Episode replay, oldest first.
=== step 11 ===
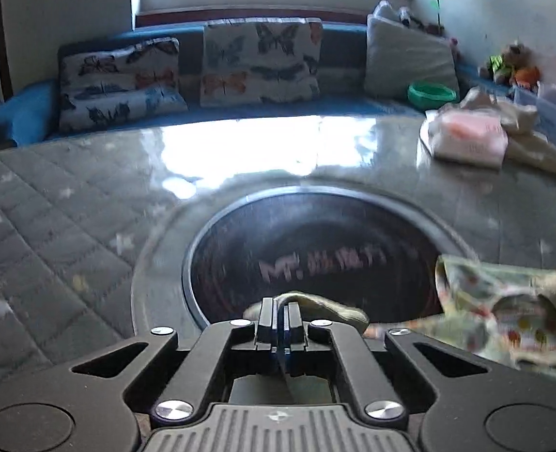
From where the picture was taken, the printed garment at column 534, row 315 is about 8.9 inches away.
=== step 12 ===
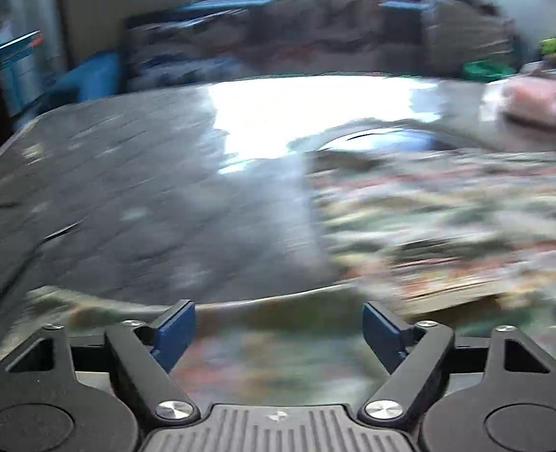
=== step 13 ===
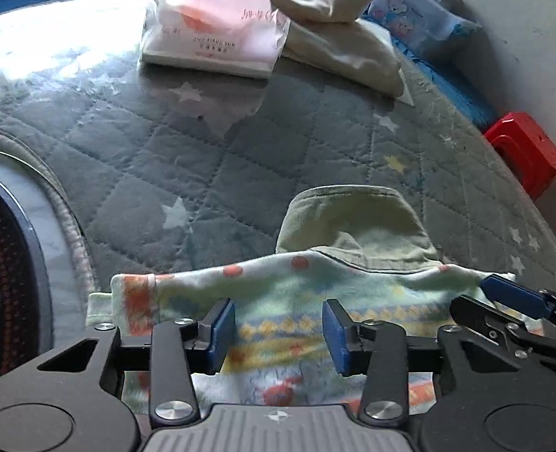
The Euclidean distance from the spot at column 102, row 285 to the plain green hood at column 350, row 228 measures 6.0 inches.
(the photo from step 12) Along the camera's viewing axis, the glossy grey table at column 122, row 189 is 13.7 inches out.
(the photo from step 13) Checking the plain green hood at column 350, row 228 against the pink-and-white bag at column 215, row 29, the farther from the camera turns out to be the pink-and-white bag.
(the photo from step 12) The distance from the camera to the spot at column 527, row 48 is 66.3 inches.
